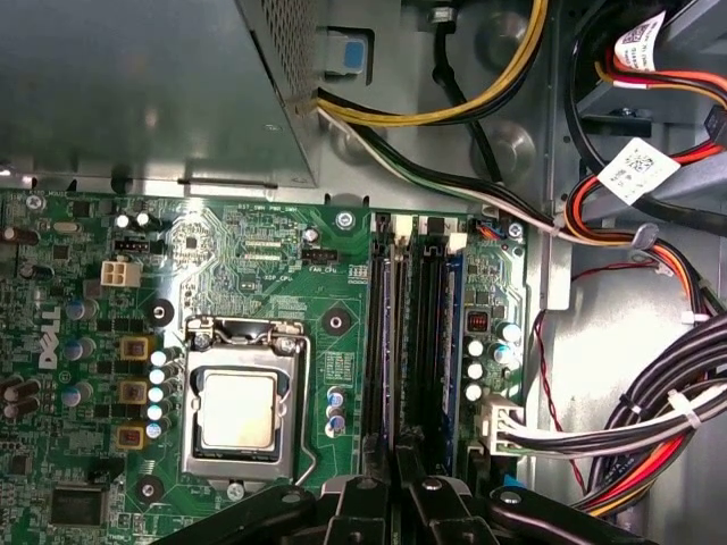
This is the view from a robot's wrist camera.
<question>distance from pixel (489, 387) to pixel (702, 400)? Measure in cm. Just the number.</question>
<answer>7.4</answer>
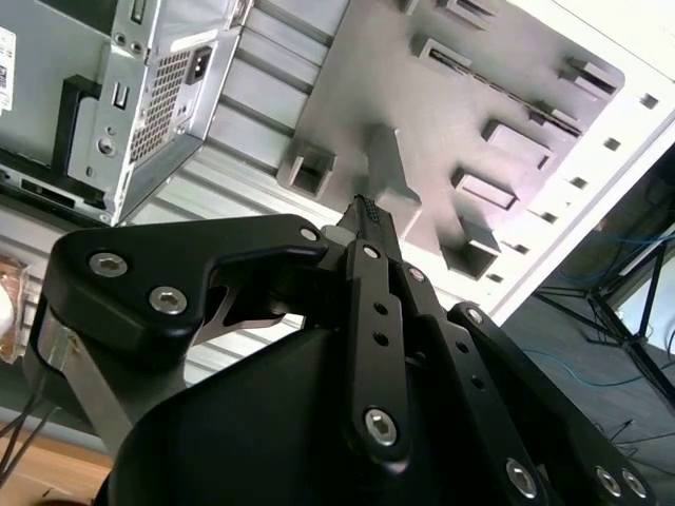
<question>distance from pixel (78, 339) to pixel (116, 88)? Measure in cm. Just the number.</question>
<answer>14.6</answer>
